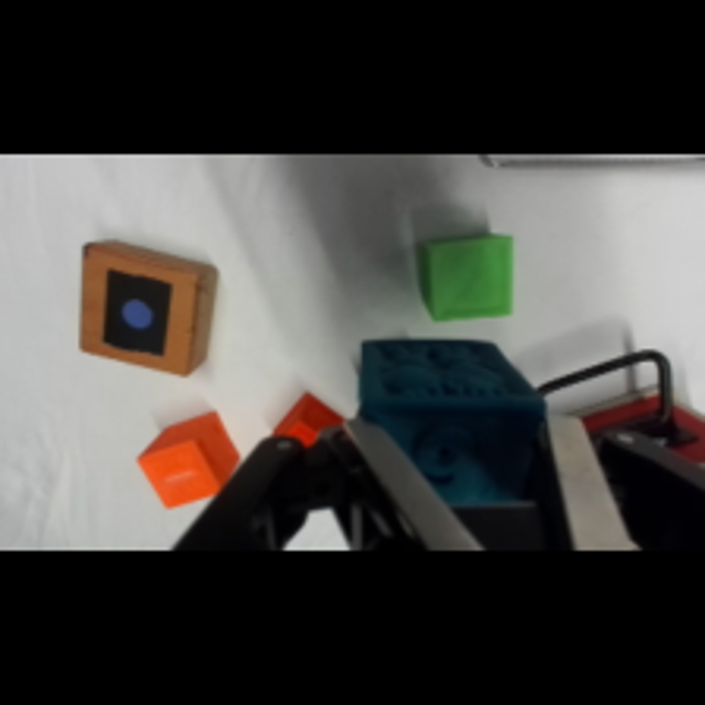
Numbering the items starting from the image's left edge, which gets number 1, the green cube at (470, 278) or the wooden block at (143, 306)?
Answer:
the wooden block
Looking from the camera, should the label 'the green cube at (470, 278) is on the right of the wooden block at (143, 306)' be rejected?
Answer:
no
